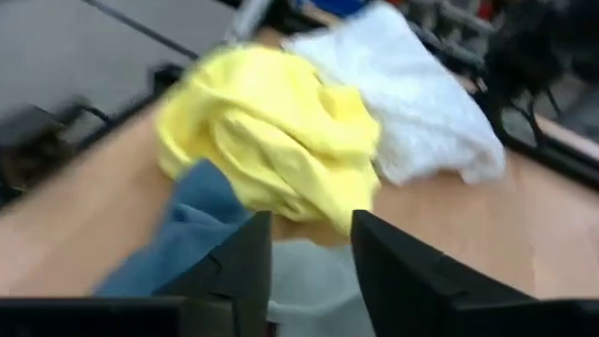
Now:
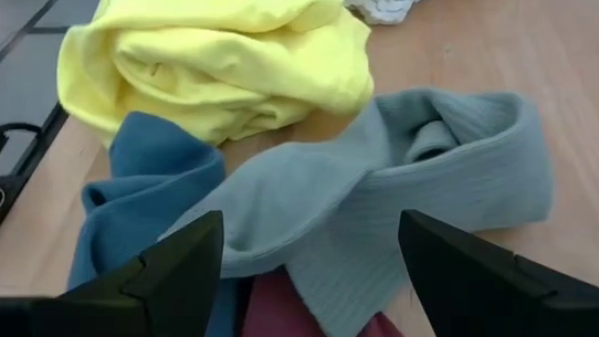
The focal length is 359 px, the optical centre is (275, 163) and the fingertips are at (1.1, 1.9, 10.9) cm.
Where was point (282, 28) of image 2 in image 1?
[330, 156]
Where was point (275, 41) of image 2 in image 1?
[320, 162]
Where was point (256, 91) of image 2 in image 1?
[295, 190]
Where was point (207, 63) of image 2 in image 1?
[276, 156]
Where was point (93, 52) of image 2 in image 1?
[203, 107]
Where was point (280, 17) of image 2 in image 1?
[334, 149]
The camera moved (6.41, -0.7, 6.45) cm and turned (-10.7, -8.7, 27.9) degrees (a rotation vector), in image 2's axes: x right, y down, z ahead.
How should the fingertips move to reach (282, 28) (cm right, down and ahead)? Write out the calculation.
Match in image 1: (330, 156)
Lens distortion: small
With the camera's turn undone = (330, 156) rotated by (10.7, 8.7, -27.9) degrees = (361, 49)
Disparity in x = 361 − 282 = 79 px
Pixels from centre = 361 − 275 = 86 px
Depth = (focal length × move right − pixels from centre × move ahead) / disparity = (359 × 6.41 − 86 × 6.45) / 79 = (2301.19 − 554.7) / 79 = 1746.49 / 79 = 22.1 cm
Right of the camera = (x − centre x) × depth / focal length = (282 − 275) × 22.1 / 359 = 0.4 cm
Down from the camera = (y − centre y) × depth / focal length = (28 − 163) × 22.1 / 359 = -8.3 cm
Offset = (right, down, depth) − fingertips = (0.4, -8.3, 22.1) − (1.1, 1.9, 10.9) = (-0.7, -10.2, 11.2) cm
Between the fingers? no
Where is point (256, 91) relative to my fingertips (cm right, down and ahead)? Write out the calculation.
Match in image 1: (295, 190)
Lens distortion: small
With the camera's turn undone = (295, 190) rotated by (10.7, 8.7, -27.9) degrees = (343, 99)
Disparity in x = 343 − 256 = 87 px
Pixels from centre = 343 − 275 = 68 px
Depth = (focal length × move right − pixels from centre × move ahead) / disparity = (359 × 6.41 − 68 × 6.45) / 87 = (2301.19 − 438.6) / 87 = 1862.59 / 87 = 21.4 cm
Right of the camera = (x − centre x) × depth / focal length = (256 − 275) × 21.4 / 359 = -1.1 cm
Down from the camera = (y − centre y) × depth / focal length = (91 − 163) × 21.4 / 359 = -4.3 cm
Offset = (right, down, depth) − fingertips = (-1.1, -4.3, 21.4) − (1.1, 1.9, 10.9) = (-2.2, -6.2, 10.5) cm
Between the fingers? no
